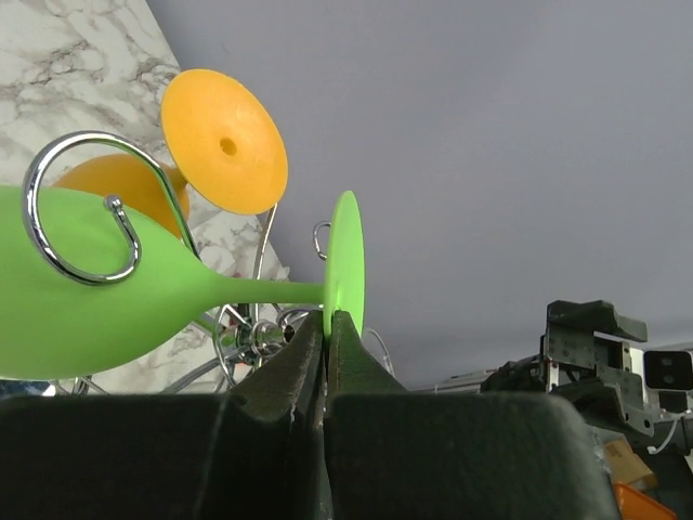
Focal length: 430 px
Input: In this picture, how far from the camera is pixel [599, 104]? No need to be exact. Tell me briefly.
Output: Looks like 24in.
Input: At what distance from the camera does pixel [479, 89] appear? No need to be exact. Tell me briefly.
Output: Estimated at 25in.
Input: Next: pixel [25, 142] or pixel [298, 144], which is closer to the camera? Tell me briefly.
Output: Pixel [25, 142] is in front.
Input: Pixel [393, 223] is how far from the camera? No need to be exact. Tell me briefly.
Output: Maybe 31in.
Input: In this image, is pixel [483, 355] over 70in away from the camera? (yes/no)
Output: no
